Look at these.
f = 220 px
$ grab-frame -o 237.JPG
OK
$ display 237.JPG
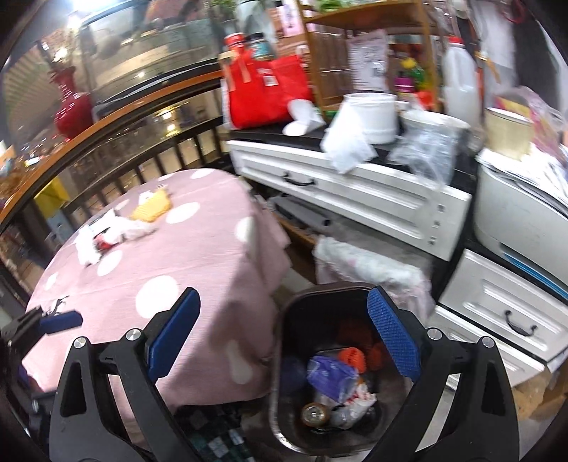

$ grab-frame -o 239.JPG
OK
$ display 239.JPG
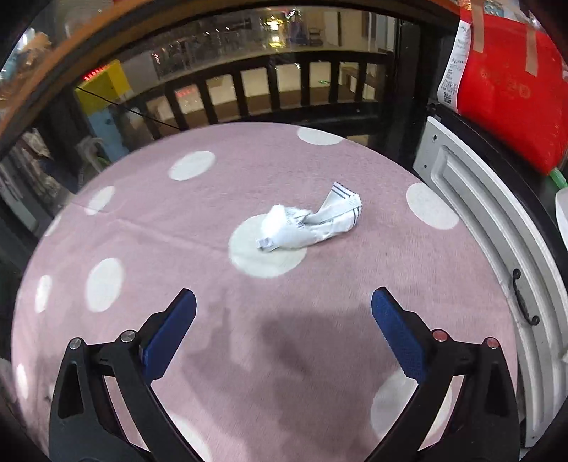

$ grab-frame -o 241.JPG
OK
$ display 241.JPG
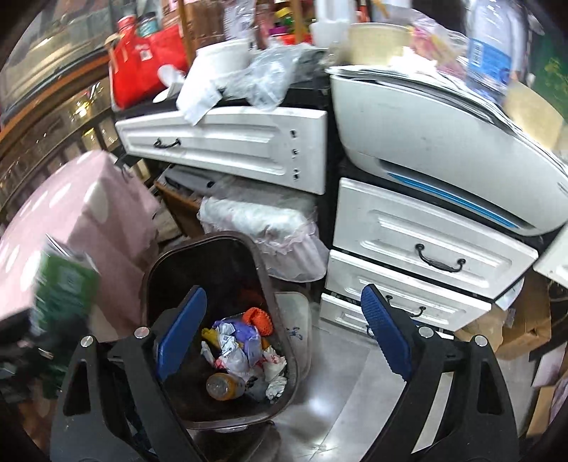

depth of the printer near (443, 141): 18 cm.
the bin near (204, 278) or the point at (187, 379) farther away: The bin near (204, 278).
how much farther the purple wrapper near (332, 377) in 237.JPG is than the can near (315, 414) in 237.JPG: 11 cm.
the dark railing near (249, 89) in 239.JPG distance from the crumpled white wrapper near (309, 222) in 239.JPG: 85 cm.
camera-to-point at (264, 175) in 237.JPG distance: 71 cm.
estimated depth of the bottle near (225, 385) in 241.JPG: 34 cm.
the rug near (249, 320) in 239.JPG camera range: 16 cm.
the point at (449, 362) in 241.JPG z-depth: 5 cm.
